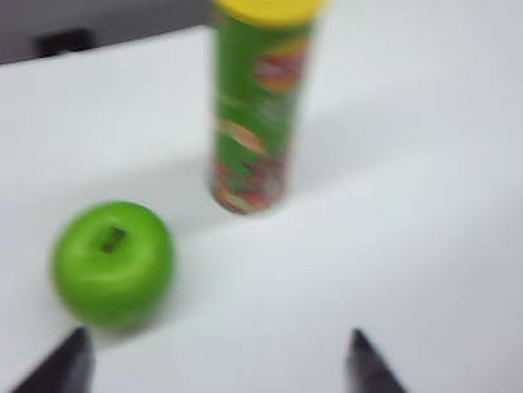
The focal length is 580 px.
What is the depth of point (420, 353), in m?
0.41
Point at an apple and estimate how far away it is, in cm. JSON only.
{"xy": [112, 259], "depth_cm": 35.7}
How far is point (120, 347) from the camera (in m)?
0.39
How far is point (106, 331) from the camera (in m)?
0.39
